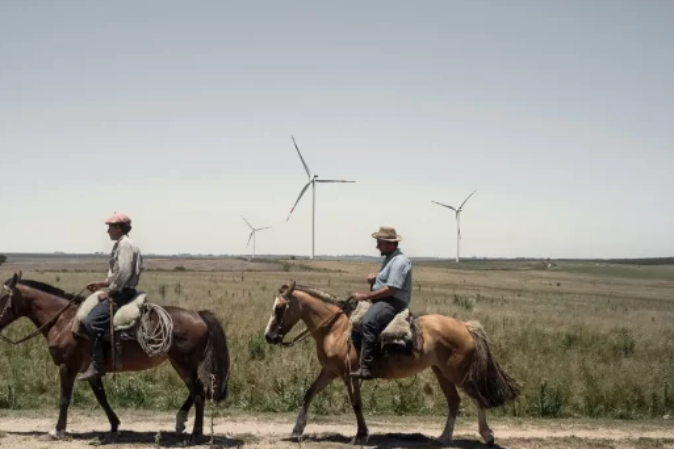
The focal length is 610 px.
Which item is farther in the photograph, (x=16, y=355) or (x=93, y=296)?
(x=16, y=355)

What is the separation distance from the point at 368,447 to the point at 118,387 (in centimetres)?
609

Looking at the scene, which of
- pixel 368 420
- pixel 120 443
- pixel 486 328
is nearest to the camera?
pixel 120 443

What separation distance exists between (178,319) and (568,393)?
9.57 meters

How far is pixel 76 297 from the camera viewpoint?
10058 mm

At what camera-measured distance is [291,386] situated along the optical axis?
13542 mm

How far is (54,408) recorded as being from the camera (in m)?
11.5

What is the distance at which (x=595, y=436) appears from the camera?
1115cm

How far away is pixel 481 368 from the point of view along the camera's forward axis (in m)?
10.1

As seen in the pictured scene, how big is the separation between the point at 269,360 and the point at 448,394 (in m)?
6.65

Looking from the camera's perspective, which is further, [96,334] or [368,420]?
[368,420]

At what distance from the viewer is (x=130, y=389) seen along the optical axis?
1250cm

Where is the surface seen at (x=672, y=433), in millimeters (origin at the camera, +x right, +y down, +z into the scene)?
(6079, 3855, 11660)

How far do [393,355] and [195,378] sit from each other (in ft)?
10.6

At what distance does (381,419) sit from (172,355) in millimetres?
4538

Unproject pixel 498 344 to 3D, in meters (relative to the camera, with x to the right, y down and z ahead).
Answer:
(4.75, 3.61, 18.51)

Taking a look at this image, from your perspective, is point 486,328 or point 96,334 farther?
point 486,328

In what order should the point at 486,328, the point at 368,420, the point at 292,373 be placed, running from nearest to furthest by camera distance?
the point at 368,420 → the point at 292,373 → the point at 486,328

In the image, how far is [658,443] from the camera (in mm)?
10768

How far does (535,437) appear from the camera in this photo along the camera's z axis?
10.8 metres

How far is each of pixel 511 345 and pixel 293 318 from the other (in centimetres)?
1067

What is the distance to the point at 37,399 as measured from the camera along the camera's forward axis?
11.9 meters

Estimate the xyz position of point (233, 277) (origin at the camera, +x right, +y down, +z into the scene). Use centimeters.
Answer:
(-1037, 536, 5938)
